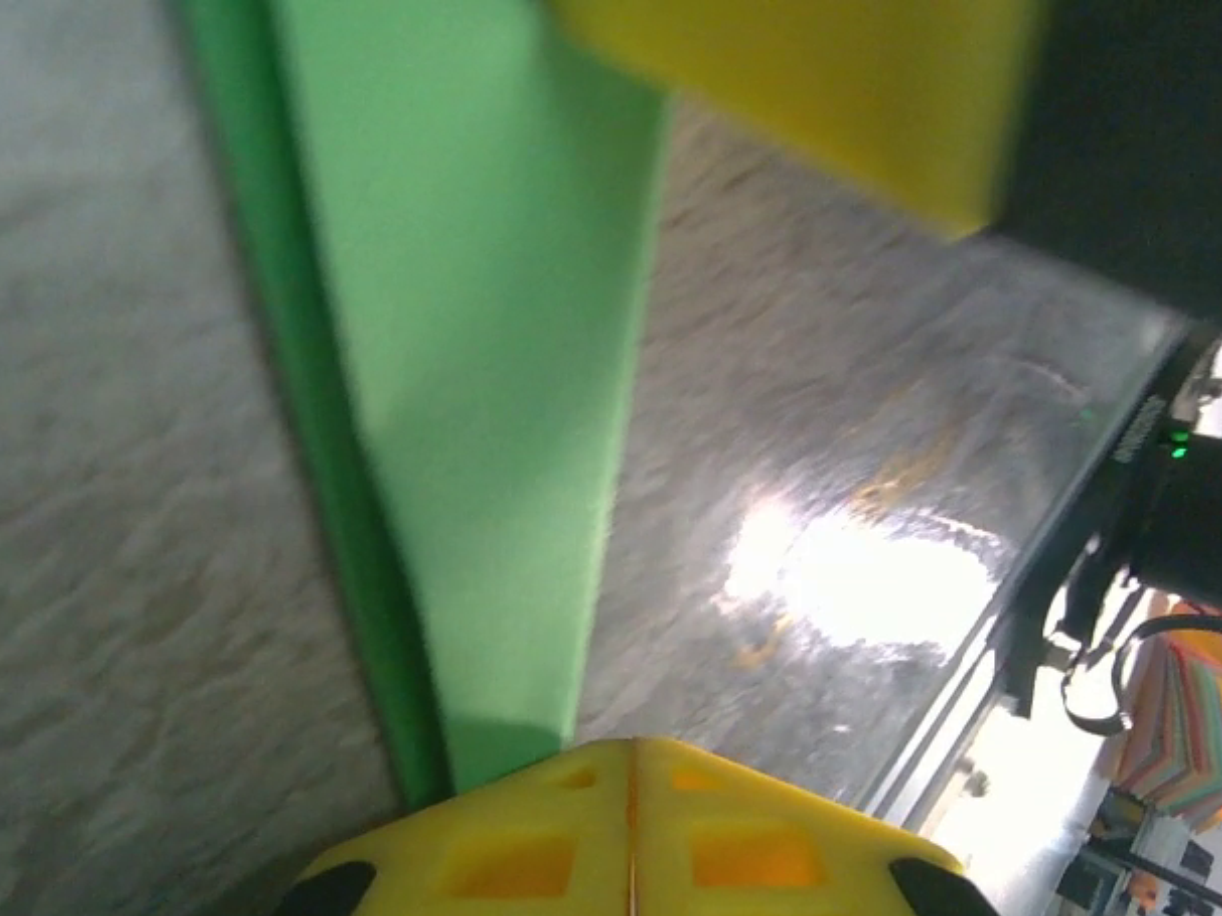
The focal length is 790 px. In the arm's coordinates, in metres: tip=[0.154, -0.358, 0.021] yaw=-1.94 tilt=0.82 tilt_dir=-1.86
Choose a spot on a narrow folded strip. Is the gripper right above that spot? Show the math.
Narrow folded strip: at (468, 300)
Where the gripper would land: (577, 747)
Gap right in the image: about -0.013 m
Gap up in the image: about 0.056 m
Image right, in the arm's axes = (cos(yaw), sin(yaw)) = (cos(-1.94), sin(-1.94)) = (-0.361, -0.933)
Image up, in the arm's axes = (-sin(yaw), cos(yaw)) = (0.933, -0.361)
Move = gap right * image right + gap up * image up = -0.013 * (-0.361, -0.933) + 0.056 * (0.933, -0.361) = (0.057, -0.008) m
Goal = tip + move = (0.154, -0.358) + (0.057, -0.008) = (0.211, -0.366) m
Length of the move = sqrt(0.057^2 + (-0.008)^2) = 0.058 m
Lined up (within 0.02 m)? 0.058 >= 0.02, so no
